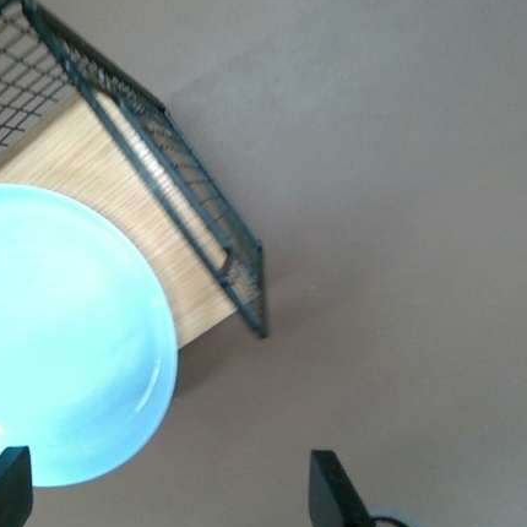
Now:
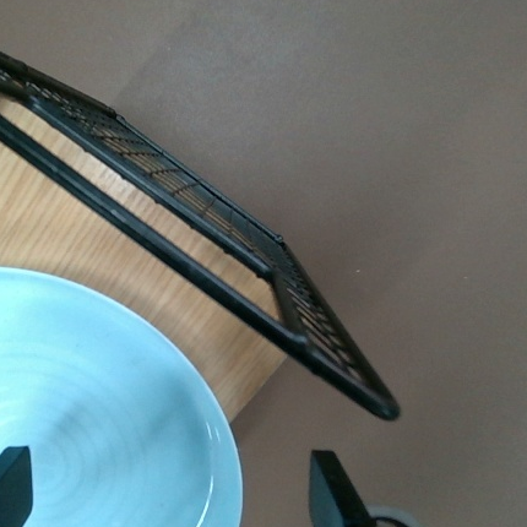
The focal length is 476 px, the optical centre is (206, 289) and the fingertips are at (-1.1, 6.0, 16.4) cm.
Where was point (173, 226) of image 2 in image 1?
[181, 203]
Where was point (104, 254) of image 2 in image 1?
[129, 208]
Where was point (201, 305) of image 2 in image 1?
[183, 262]
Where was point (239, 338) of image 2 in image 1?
[202, 292]
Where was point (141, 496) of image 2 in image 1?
[101, 383]
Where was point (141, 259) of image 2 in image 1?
[153, 219]
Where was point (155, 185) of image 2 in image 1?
[177, 174]
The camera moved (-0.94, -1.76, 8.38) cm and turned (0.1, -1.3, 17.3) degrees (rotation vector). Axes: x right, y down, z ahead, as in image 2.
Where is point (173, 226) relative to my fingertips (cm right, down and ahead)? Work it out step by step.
In image 1: (181, 203)
Lens distortion: small, but there's too little parallax to triangulate reliably
Depth ~ 18.3 cm
Right of the camera = (x - centre x) * depth / focal length = (173 - 206) * 18.3 / 476 = -1.3 cm
Down from the camera = (y - centre y) * depth / focal length = (226 - 289) * 18.3 / 476 = -2.4 cm
Offset = (right, down, depth) - fingertips = (-1.3, -2.4, 18.3) - (-1.1, 6.0, 16.4) = (-0.2, -8.4, 1.9) cm
Between the fingers? no
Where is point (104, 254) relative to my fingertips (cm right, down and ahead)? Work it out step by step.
In image 1: (129, 208)
Lens distortion: small
Corrected for the turn = (129, 208) rotated by (-0.1, 1.3, -17.3) degrees = (120, 234)
Disparity in y = 234 - 254 = -20 px
Pixels from centre = 234 - 289 = -55 px
Depth = (focal length * move down - pixels from centre * move ahead) / disparity = (476 * (-1.76) - (-55) * 8.38) / (-20) = (-837.76 - (-460.9)) / (-20) = -376.86 / (-20) = 18.8 cm
Right of the camera = (x - centre x) * depth / focal length = (104 - 206) * 18.8 / 476 = -4.0 cm
Down from the camera = (y - centre y) * depth / focal length = (254 - 289) * 18.8 / 476 = -1.4 cm
Offset = (right, down, depth) - fingertips = (-4.0, -1.4, 18.8) - (-1.1, 6.0, 16.4) = (-2.9, -7.4, 2.4) cm
Between the fingers? no
